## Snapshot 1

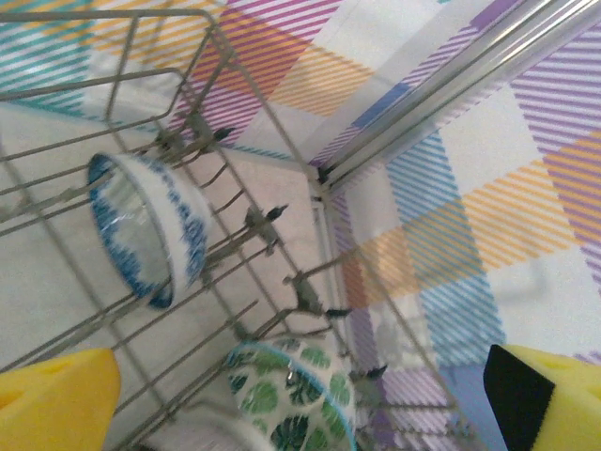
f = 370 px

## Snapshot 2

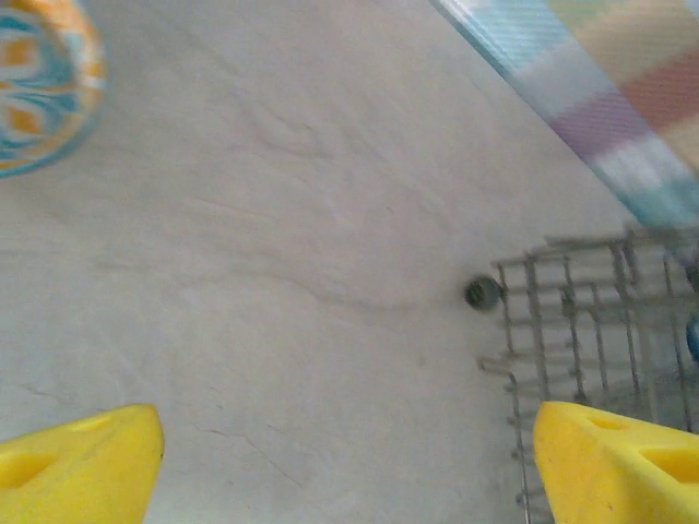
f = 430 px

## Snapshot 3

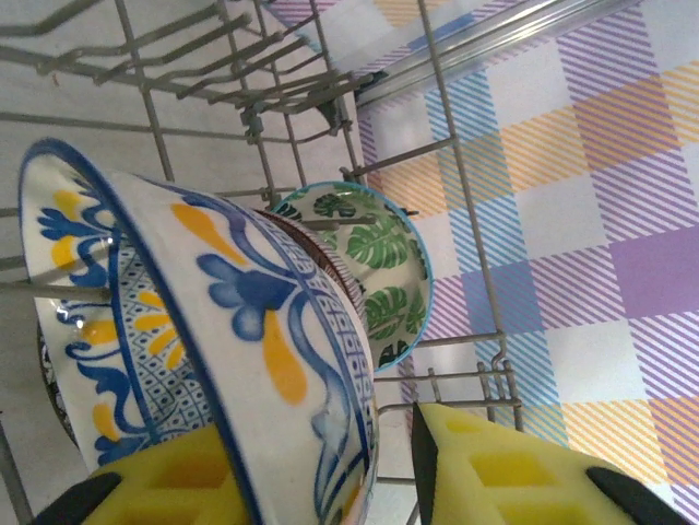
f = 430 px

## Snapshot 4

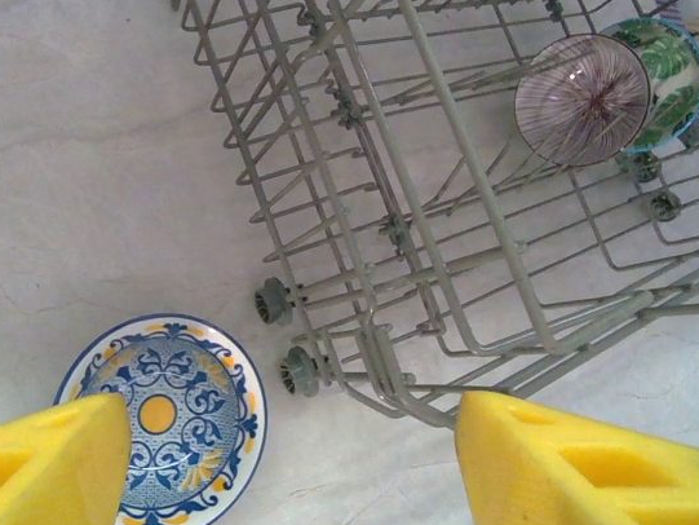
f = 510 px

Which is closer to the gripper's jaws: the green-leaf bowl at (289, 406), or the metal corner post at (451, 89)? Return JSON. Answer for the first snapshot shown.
{"estimate": "green-leaf bowl"}
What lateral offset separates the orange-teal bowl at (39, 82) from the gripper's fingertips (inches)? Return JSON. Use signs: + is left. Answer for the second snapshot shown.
{"left_in": 6.8}
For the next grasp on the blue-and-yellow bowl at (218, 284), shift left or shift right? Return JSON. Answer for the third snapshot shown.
{"estimate": "left"}
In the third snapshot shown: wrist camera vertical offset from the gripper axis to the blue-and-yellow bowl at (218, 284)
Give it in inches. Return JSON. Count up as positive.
{"up_in": 1.7}
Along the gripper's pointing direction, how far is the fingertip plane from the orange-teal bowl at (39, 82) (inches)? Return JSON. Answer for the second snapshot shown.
{"estimate_in": 7.6}
